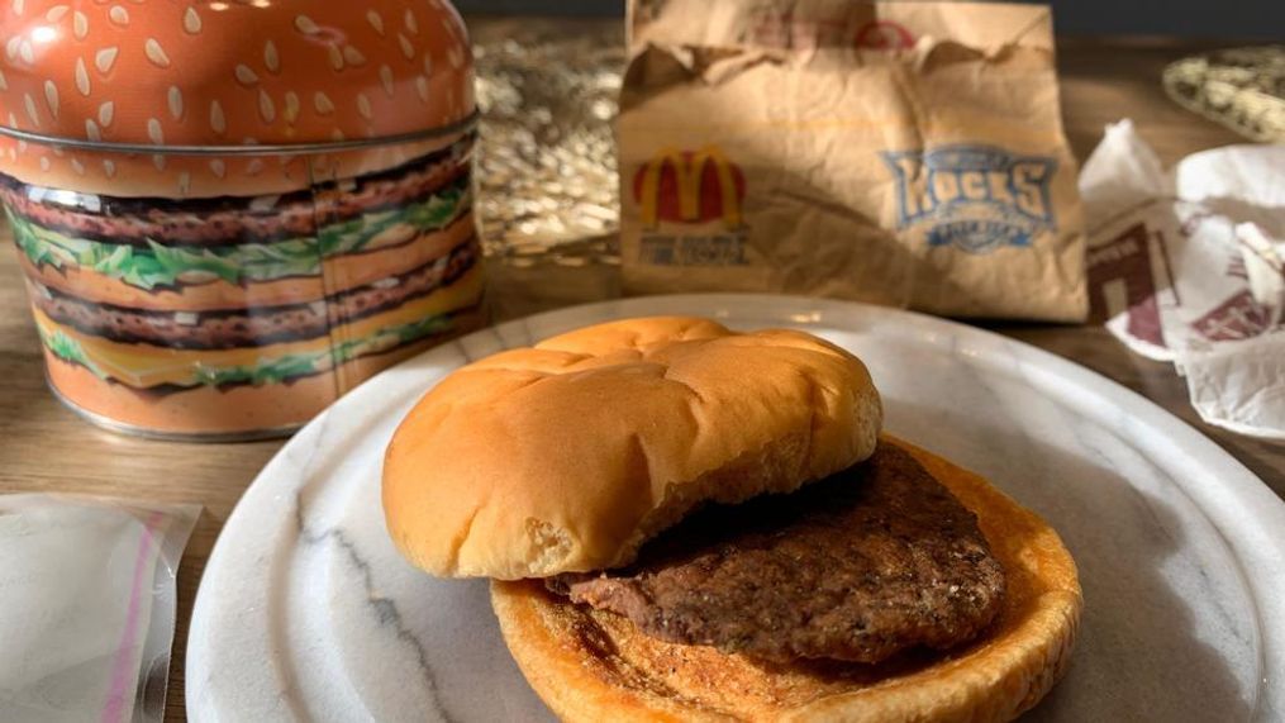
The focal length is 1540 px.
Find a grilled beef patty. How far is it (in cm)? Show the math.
Pixel: (814, 570)
Edge pixels: (555, 590), (991, 555)
Span in the image = √((991 - 555)² + (590 - 555)²) = 437 px
Real span ≈ 7.7 cm
Distance = focal length · real span / span in the image = 1540 · 7.7 / 437 = 27.1 cm
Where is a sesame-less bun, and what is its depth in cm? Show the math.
Pixel: (614, 441)
Edge pixels: (382, 499), (869, 379)
Span in the image = √((869 - 382)² + (499 - 379)²) = 502 px
Real span ≈ 9.1 cm
Distance = focal length · real span / span in the image = 1540 · 9.1 / 502 = 27.9 cm
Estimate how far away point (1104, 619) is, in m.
0.291
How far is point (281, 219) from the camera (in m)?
0.334
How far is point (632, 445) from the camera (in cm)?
27.5
